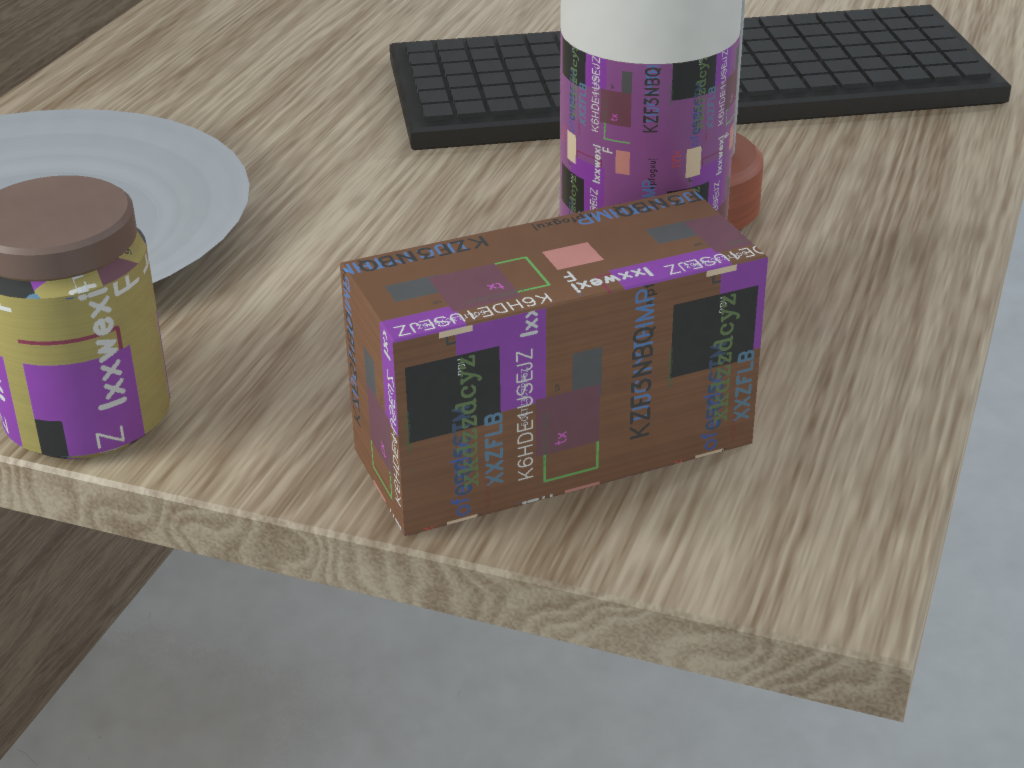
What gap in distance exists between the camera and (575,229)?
2.216ft

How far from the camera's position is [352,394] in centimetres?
68.8

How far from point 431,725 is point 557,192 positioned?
2.337 ft

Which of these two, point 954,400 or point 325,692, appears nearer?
point 954,400

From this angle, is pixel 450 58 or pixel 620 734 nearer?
pixel 450 58

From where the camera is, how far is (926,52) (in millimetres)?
1014

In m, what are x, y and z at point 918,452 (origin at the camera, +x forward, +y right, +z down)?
(0.702, 0.172, 0.029)

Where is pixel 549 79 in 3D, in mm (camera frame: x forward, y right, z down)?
(986, 22, -181)

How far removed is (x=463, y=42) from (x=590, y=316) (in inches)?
17.76

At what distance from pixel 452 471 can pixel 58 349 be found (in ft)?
0.549

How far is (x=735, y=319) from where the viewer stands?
2.188ft

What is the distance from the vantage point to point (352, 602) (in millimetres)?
1615

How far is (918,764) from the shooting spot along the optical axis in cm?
143.2

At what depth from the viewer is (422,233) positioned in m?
0.866

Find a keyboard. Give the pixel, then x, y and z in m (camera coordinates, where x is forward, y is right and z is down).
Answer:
[773,83], at (0.981, 0.155, -0.178)

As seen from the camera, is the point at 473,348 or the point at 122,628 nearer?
the point at 473,348

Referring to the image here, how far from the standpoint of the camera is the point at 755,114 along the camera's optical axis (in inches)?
38.04

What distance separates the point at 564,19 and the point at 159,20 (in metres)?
0.508
